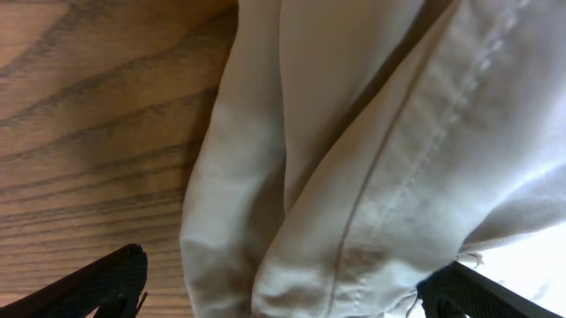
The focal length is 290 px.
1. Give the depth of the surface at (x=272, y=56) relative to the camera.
7.9 cm
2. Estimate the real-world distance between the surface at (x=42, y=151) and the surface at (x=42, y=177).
1.2 cm
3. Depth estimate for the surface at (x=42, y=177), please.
10.6 cm
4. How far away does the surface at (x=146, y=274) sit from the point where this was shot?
9.8 cm
